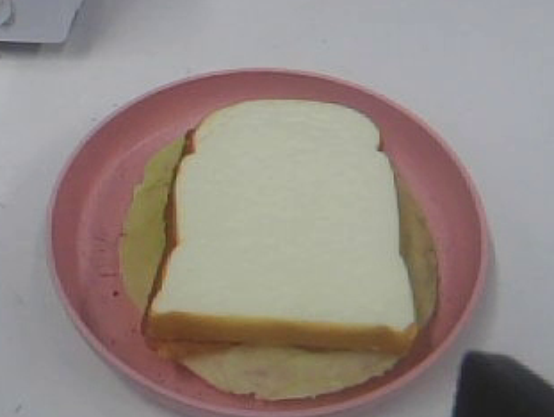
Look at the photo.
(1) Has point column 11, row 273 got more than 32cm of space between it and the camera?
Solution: Yes
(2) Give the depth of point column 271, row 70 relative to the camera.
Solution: 49.3cm
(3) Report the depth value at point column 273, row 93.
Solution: 49.1cm
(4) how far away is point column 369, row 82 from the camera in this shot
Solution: 54.0cm
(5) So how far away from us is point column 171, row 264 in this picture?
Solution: 38.3cm
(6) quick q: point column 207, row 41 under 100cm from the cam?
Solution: Yes
